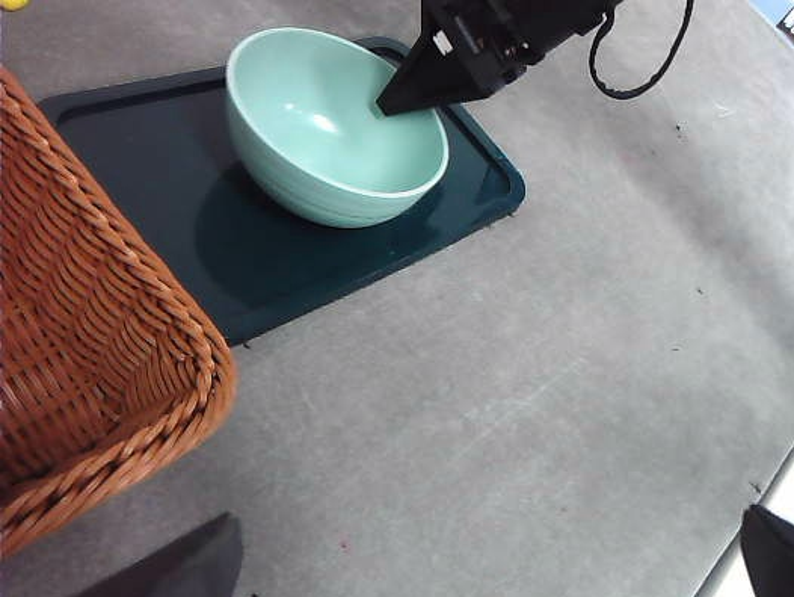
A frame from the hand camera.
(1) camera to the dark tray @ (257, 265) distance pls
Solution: Its depth is about 364mm.
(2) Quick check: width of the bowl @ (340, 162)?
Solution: Looks like 119mm.
